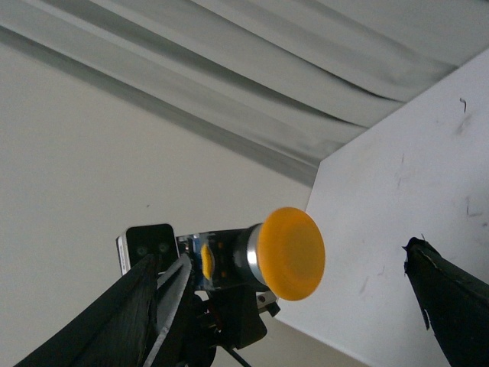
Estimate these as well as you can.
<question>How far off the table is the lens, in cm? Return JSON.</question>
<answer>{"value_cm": 32.4}</answer>
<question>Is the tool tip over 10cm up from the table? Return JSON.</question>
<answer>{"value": true}</answer>
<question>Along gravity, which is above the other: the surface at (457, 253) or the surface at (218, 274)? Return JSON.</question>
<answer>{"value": "surface at (218, 274)"}</answer>
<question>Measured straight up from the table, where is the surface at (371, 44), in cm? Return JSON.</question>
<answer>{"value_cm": 15.2}</answer>
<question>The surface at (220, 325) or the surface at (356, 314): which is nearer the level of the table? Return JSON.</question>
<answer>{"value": "surface at (356, 314)"}</answer>
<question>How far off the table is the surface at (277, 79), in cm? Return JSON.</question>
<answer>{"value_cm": 26.1}</answer>
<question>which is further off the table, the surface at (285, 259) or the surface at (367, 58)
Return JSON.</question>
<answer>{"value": "surface at (285, 259)"}</answer>
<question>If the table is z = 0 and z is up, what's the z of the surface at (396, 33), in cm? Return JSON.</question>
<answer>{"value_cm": 13.9}</answer>
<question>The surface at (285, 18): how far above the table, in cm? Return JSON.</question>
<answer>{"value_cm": 30.2}</answer>
